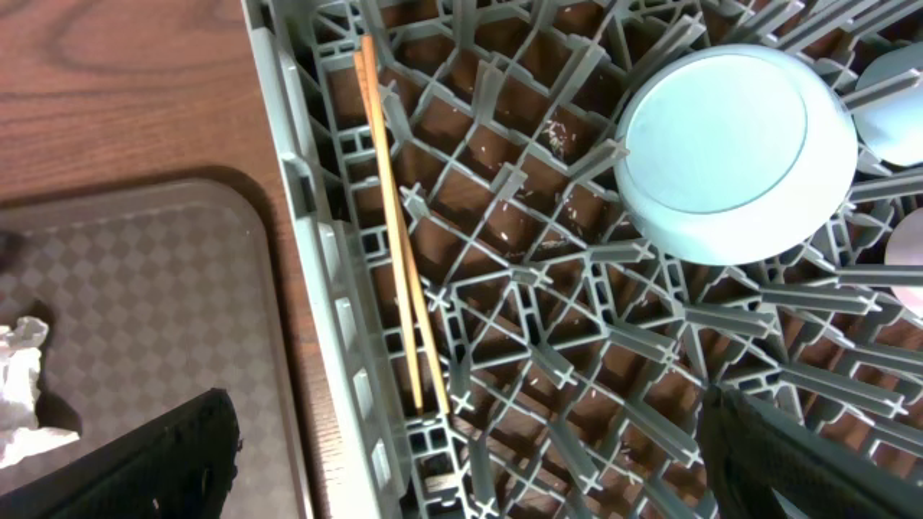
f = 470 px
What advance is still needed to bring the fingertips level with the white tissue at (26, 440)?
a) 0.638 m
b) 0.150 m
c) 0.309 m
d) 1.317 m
b)
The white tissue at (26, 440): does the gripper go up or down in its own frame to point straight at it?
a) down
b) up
a)
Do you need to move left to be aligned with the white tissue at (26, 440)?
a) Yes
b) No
a)
